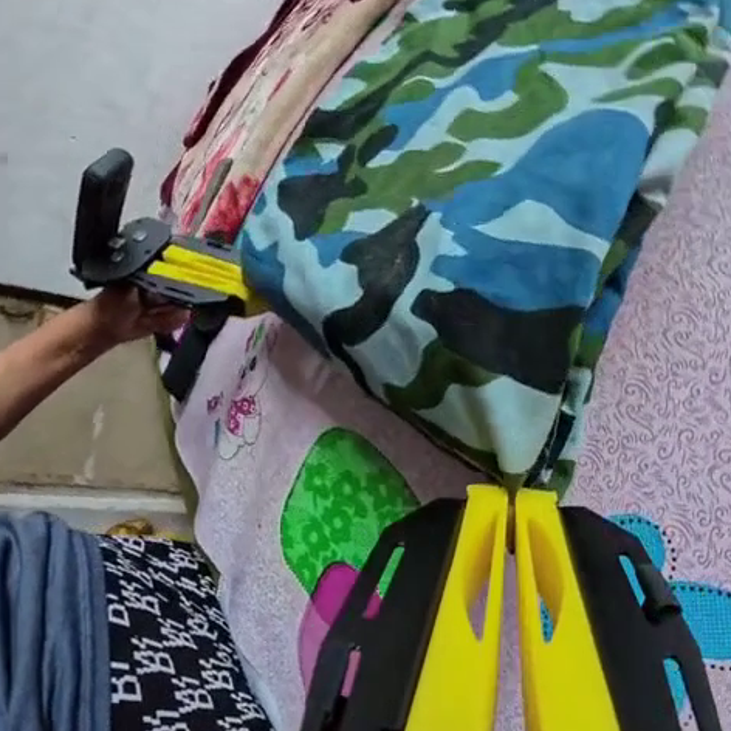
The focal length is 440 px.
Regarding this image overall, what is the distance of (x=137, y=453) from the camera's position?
2420 millimetres

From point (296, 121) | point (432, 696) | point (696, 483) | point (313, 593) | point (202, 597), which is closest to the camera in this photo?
point (432, 696)

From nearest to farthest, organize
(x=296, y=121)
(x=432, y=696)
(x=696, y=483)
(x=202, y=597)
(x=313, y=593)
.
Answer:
(x=432, y=696) → (x=696, y=483) → (x=313, y=593) → (x=202, y=597) → (x=296, y=121)

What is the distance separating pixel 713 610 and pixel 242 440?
50.0 cm

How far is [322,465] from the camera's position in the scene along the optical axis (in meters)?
0.380

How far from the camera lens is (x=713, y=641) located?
12.7 cm

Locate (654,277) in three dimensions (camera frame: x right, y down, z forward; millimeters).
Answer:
(154, -58, 209)

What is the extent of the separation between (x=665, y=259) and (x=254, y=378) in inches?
17.73

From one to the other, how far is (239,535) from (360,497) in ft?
0.734

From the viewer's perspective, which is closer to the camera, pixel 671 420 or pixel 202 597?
pixel 671 420

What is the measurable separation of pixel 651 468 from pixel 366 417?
0.732 ft

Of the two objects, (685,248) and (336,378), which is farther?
(336,378)

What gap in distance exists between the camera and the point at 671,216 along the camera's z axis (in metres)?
0.210

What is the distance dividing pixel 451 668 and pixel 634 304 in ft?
0.732

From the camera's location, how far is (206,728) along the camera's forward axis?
1.053 feet

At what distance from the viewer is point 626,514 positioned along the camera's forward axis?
0.599ft

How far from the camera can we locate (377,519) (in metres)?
0.321

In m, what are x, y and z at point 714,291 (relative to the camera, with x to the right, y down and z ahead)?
(0.173, -0.050, 0.179)

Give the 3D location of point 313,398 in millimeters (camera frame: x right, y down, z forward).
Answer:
(-49, 29, 417)

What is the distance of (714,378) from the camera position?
16.8cm

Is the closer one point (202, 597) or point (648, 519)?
point (648, 519)

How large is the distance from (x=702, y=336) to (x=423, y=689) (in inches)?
8.44

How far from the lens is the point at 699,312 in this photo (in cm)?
18.3
